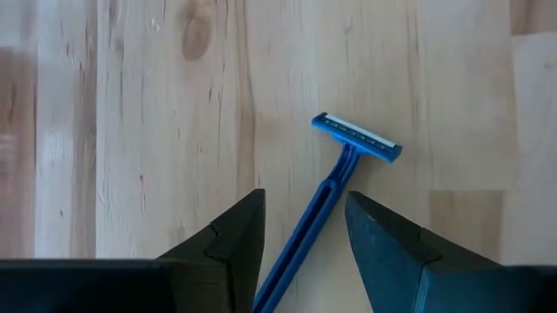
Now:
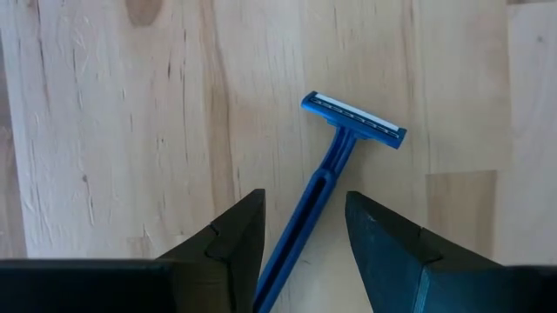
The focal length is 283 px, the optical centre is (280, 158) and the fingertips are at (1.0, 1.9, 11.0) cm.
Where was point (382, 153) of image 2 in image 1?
[386, 168]
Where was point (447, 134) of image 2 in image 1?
[450, 153]
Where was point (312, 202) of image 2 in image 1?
[318, 207]
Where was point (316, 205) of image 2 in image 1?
[322, 210]
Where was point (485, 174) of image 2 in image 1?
[491, 194]
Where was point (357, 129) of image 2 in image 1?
[358, 145]
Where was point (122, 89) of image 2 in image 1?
[174, 108]
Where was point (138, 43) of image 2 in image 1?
[189, 72]
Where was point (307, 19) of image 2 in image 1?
[322, 52]
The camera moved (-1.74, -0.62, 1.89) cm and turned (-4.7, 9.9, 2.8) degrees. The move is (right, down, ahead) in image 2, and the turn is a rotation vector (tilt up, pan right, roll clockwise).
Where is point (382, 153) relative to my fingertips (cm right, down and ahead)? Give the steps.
Match in image 1: (386, 168)
Lens distortion: small
Corrected for the turn = (386, 168) rotated by (4.7, -9.9, -2.8) degrees = (333, 141)
Parallax in x = 333 − 382 = -49 px
Pixels from centre = 333 − 280 = 53 px
Depth = (focal length × move right − pixels from centre × move ahead) / parallax = (283 × (-1.74) − 53 × 1.89) / (-49) = (-492.42 − 100.17) / (-49) = -592.59 / (-49) = 12.1 cm
Right of the camera = (x − centre x) × depth / focal length = (382 − 280) × 12.1 / 283 = 4.4 cm
Down from the camera = (y − centre y) × depth / focal length = (153 − 158) × 12.1 / 283 = -0.2 cm
From the fingertips = (right, down, depth) − fingertips = (4.4, -0.2, 12.1) − (1.0, 1.9, 11.0) = (3.4, -2.1, 1.1) cm
Between the fingers? no
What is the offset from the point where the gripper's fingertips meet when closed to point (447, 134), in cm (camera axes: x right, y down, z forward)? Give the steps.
Match in image 1: (450, 153)
Lens distortion: small
Corrected for the turn = (450, 153) rotated by (4.7, -9.9, -2.8) degrees = (389, 124)
Parallax in x = 389 − 447 = -58 px
Pixels from centre = 389 − 280 = 109 px
Depth = (focal length × move right − pixels from centre × move ahead) / parallax = (283 × (-1.74) − 109 × 1.89) / (-58) = (-492.42 − 206.01) / (-58) = -698.43 / (-58) = 12.0 cm
Right of the camera = (x − centre x) × depth / focal length = (447 − 280) × 12.0 / 283 = 7.1 cm
Down from the camera = (y − centre y) × depth / focal length = (134 − 158) × 12.0 / 283 = -1.0 cm
From the fingertips = (right, down, depth) − fingertips = (7.1, -1.0, 12.0) − (1.0, 1.9, 11.0) = (6.1, -2.9, 1.0) cm
Between the fingers? no
